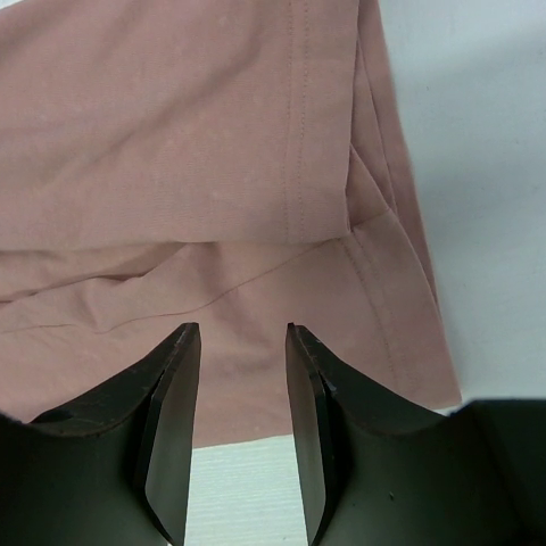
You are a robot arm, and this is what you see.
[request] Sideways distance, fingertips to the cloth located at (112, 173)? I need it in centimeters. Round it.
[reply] 6 cm to the left, more or less.
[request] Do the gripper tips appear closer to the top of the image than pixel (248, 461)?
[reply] Yes.
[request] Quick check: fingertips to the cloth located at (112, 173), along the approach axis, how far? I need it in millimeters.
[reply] 85 mm forward.
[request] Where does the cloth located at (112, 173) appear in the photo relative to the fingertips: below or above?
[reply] The cloth located at (112, 173) appears above the fingertips in the photo.
